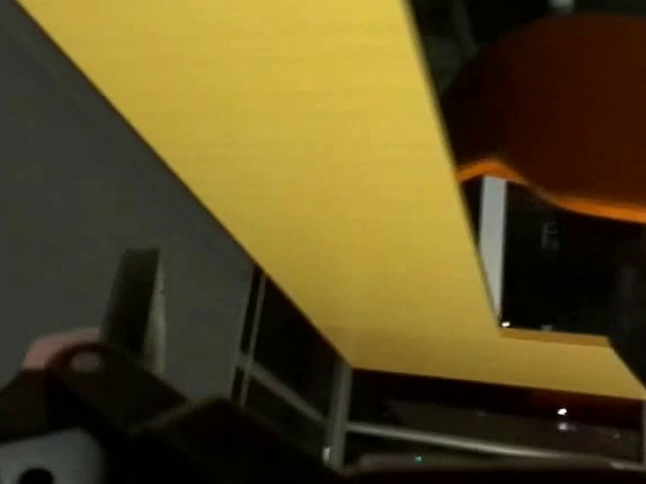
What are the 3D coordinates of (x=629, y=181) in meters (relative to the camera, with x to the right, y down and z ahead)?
(0.447, -0.091, 1.266)

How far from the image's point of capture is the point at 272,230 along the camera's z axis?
1.55 metres

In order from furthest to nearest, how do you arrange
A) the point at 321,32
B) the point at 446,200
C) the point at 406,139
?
the point at 446,200 > the point at 406,139 > the point at 321,32

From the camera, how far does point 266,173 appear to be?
1.31 m

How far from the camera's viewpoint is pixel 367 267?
164.8 cm

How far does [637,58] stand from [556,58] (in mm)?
132

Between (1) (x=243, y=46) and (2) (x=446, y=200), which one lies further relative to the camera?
(2) (x=446, y=200)

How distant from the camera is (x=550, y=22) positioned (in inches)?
63.38

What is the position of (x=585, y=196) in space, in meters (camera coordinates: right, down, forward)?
(0.380, -0.069, 1.253)

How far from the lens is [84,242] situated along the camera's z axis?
1.14 meters

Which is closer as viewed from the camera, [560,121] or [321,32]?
[321,32]

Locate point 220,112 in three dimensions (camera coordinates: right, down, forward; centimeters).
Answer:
(-14.5, -18.3, 115.1)

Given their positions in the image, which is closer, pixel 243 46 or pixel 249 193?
pixel 243 46

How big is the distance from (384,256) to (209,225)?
33.8 centimetres

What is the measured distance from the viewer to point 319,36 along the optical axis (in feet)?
3.08

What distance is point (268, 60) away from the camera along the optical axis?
1006 millimetres

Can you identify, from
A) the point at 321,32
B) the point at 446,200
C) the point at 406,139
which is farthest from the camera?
the point at 446,200

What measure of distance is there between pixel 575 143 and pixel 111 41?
29.41 inches

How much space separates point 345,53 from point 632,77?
0.68 meters

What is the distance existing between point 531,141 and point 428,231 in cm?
22.2

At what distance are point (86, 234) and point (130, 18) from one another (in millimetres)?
334

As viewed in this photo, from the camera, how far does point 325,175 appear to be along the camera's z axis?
1290 millimetres

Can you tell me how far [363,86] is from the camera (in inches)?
40.57
